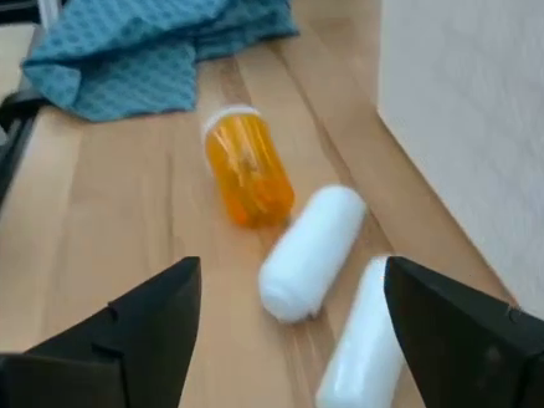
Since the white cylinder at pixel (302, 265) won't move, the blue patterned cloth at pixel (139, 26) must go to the right in the image to meet it.
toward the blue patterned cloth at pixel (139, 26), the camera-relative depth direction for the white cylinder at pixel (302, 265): farther
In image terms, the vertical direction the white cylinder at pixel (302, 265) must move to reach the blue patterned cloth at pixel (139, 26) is up.
